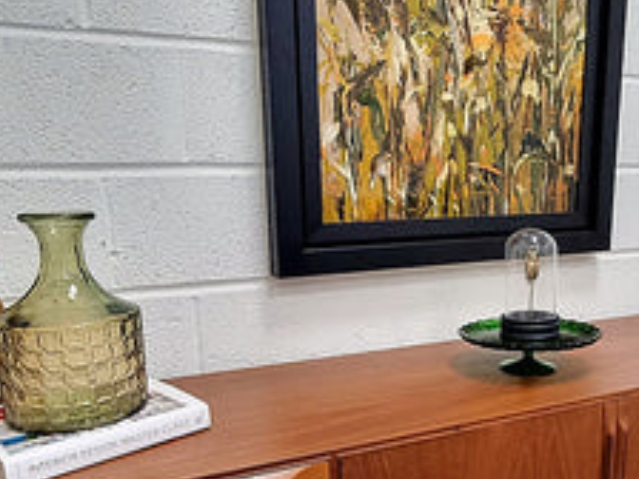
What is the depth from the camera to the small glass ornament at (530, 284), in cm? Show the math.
Edge pixels: (530, 227), (530, 355)
Real size across the view ≈ 25.8 cm
Apparent size = 355 - 227 = 128 px
Focal length ≈ 650 px
Distance from the camera = focal length × real size / apparent size = 650 × 25.8 / 128 = 131.0 cm
